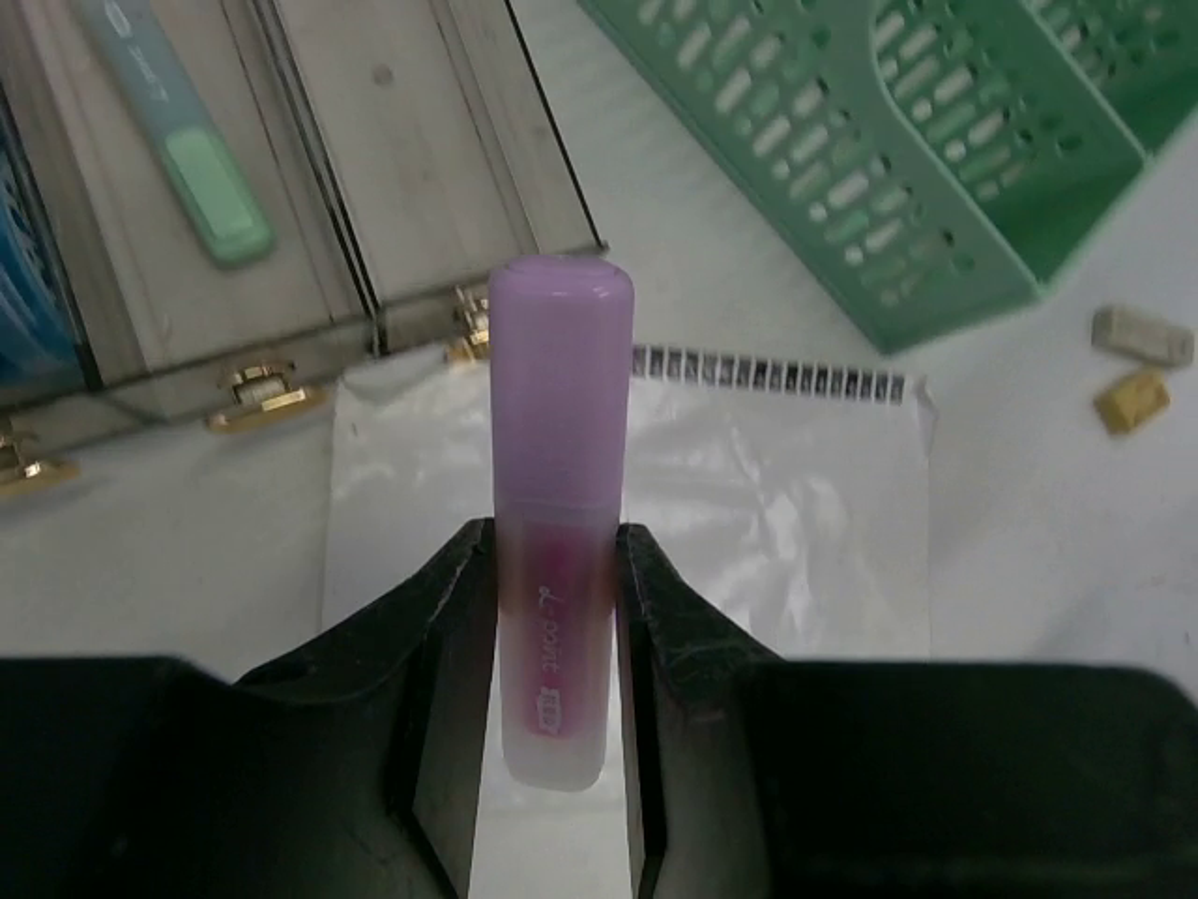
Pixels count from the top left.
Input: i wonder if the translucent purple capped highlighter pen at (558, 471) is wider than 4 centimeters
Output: no
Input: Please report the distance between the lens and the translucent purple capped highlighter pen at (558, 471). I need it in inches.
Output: 5.0 inches
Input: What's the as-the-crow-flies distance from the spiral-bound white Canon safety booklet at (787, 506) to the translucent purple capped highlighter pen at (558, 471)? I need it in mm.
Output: 208 millimeters
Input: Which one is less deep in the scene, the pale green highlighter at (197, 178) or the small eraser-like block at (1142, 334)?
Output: the pale green highlighter
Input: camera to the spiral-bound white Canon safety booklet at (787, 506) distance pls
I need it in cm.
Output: 31.2 centimeters
